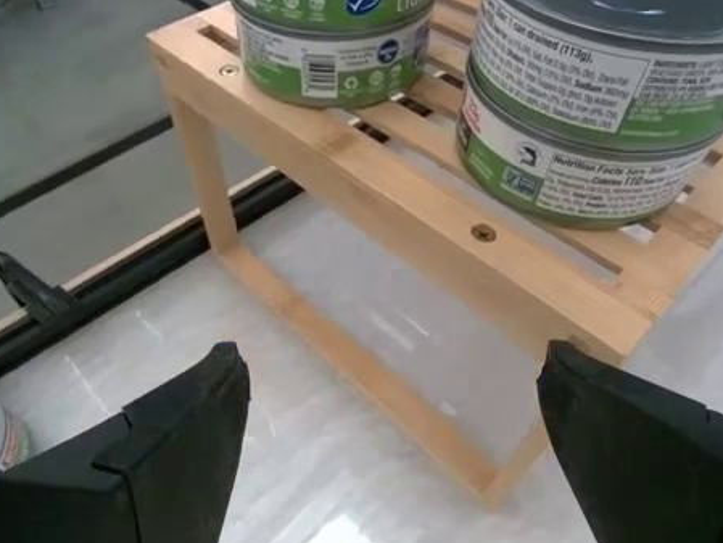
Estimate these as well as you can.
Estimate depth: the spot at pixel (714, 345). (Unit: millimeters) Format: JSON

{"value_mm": 349}

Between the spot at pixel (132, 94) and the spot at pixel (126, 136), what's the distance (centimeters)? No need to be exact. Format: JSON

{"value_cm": 25}

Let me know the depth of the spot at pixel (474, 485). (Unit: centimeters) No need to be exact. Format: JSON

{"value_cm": 28}

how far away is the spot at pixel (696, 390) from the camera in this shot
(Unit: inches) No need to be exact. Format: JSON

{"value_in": 13}

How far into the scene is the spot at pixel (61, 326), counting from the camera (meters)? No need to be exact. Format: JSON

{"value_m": 0.33}

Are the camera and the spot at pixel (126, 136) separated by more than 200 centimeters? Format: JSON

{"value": false}

